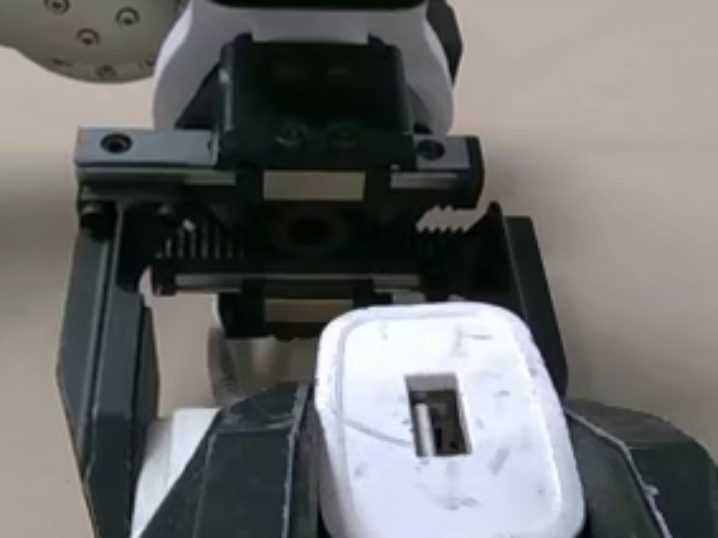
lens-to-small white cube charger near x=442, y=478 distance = 8 cm
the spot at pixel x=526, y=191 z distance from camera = 30 cm
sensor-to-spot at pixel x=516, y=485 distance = 8 cm
